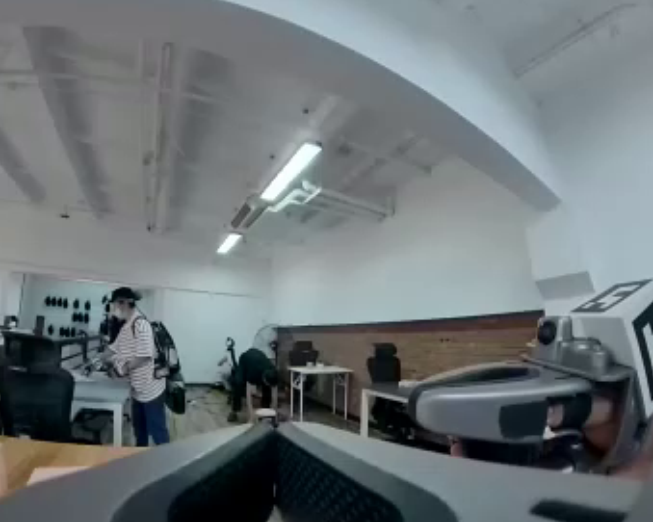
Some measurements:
Prompt: quick check: the point at (207, 156) or the point at (503, 122) closer to cam? Tell me briefly.
Response: The point at (503, 122) is the nearer one.

Prompt: What depth would a depth sensor at the camera report for the point at (449, 103)? Tell me briefly.
Response: The depth is 120 centimetres.

Prompt: Which is further into the scene, the point at (507, 343) or the point at (399, 361)? Tell me briefly.
Response: It's the point at (399, 361).

Prompt: What's the camera's distance to the point at (430, 353)? Tell me briefly.
Response: I'd say 317 centimetres.

Prompt: Has the point at (216, 386) got more than 750 centimetres of space between it and the camera?
Response: no

Prompt: The point at (207, 156) from the point at (399, 361), distance? Tell me briefly.
Response: Around 356 centimetres, point to point.

Prompt: Kindly provide the distance between the point at (216, 386) and the point at (503, 122). Tell me briefly.
Response: Looks like 624 centimetres.

